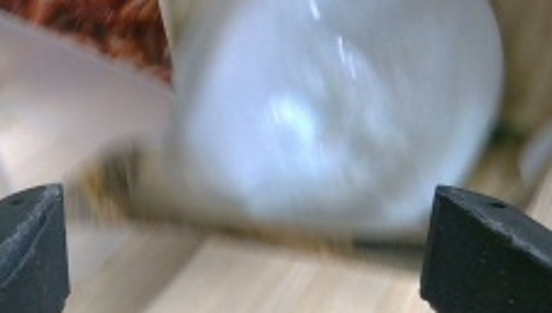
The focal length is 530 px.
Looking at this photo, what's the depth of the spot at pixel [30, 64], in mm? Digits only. 259
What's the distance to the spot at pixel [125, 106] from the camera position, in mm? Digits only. 242
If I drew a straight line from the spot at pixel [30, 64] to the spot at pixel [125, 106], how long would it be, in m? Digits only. 0.062
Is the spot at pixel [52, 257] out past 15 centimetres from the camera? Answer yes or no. No
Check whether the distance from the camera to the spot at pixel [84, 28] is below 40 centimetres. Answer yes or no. Yes
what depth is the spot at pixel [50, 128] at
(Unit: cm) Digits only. 27.9
